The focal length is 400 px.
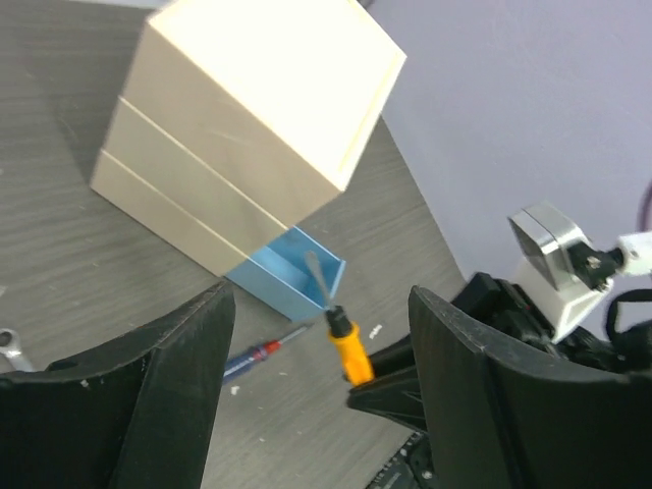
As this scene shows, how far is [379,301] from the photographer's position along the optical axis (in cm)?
62.4

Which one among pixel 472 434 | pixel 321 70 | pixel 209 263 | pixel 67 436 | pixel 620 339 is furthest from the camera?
pixel 209 263

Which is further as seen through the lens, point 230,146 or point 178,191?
point 178,191

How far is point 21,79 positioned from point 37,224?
0.16 metres

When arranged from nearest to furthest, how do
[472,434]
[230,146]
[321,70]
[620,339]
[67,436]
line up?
[67,436] < [472,434] < [620,339] < [230,146] < [321,70]

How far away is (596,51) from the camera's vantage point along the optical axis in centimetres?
58.6

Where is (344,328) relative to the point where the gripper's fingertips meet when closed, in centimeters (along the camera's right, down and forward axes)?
(1.3, 3.2, 8.9)

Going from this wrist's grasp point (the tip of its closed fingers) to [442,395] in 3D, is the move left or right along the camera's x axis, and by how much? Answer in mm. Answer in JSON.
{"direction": "right", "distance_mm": 33}

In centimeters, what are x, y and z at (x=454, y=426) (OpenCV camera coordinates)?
(3.1, 4.4, 9.6)

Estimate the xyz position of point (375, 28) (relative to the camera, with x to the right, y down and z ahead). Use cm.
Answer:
(5.1, -22.7, 41.2)

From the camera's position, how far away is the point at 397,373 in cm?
25.5

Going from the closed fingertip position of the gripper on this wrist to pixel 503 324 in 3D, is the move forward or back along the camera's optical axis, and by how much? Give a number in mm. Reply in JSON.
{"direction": "forward", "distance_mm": 82}

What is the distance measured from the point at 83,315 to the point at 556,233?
400 millimetres

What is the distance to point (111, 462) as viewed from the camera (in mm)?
68

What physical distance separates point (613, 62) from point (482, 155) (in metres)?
0.23

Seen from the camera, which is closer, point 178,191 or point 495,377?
point 495,377

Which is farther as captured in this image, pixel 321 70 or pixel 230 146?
pixel 321 70

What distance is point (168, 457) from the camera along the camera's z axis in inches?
3.41

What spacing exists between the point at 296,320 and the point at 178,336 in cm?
42.2

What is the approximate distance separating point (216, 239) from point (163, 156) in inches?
4.07

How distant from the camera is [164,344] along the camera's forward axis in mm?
87

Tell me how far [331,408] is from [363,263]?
22.4 centimetres

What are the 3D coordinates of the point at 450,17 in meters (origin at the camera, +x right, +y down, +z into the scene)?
(0.222, -0.408, 0.706)

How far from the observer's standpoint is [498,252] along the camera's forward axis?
786 millimetres

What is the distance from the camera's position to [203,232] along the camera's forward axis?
0.41 meters

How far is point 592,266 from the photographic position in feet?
0.67

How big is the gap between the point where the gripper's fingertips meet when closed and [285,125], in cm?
17.3
